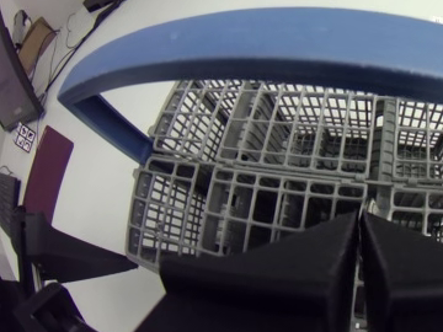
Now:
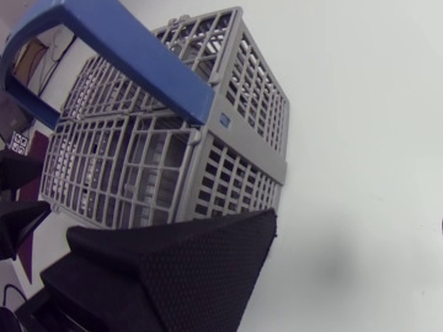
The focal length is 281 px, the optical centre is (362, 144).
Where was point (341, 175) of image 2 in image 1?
out of view
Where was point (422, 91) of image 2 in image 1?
out of view
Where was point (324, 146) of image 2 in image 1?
out of view
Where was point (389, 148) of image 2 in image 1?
out of view
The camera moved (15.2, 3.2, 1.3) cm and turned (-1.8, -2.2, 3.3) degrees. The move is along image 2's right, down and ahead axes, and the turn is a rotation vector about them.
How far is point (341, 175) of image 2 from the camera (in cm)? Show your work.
In image 1: out of view, so can't triangulate
Estimated depth ≈ 22.6 cm
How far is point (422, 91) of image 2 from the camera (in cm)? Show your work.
In image 1: out of view, so can't triangulate
Estimated depth ≈ 24.7 cm
